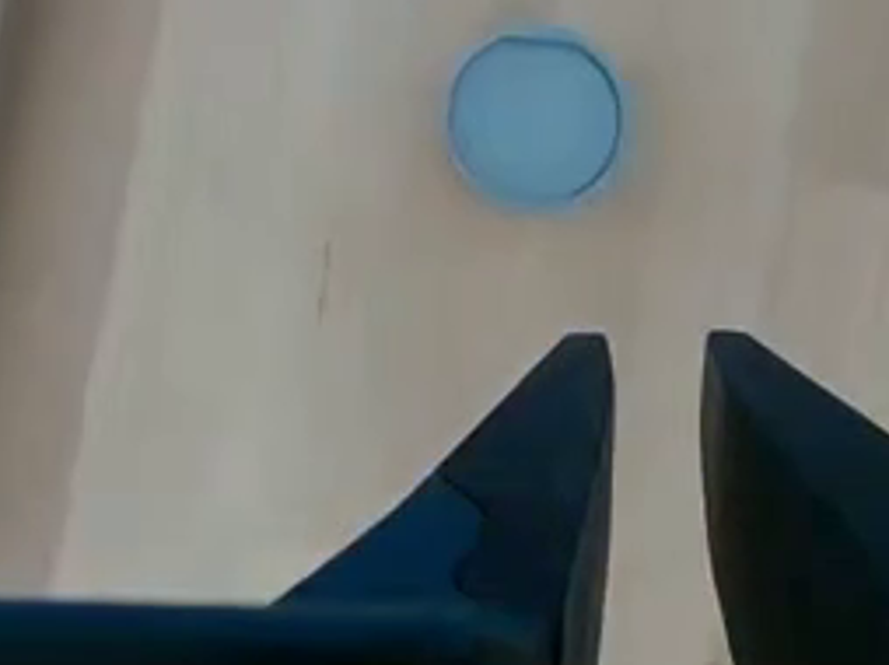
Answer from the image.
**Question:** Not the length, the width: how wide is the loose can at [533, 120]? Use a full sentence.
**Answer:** The true width of the loose can at [533, 120] is 2.4 in.

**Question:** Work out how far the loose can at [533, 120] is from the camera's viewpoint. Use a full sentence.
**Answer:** The distance from the camera to the loose can at [533, 120] is 15.5 in.

